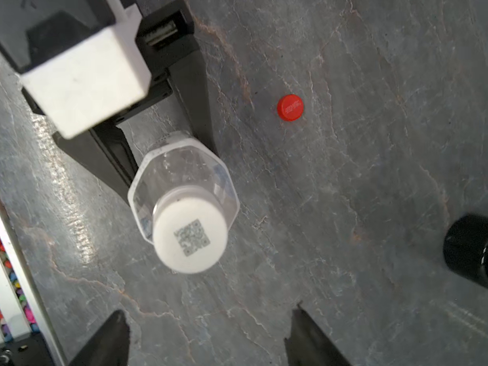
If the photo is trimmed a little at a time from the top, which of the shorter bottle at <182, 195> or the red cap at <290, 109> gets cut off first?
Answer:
the red cap
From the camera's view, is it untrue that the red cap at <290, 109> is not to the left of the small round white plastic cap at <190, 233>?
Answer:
no
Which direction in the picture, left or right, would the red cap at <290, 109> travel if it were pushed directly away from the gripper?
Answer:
right
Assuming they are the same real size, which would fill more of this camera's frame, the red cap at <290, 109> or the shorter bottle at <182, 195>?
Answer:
the shorter bottle
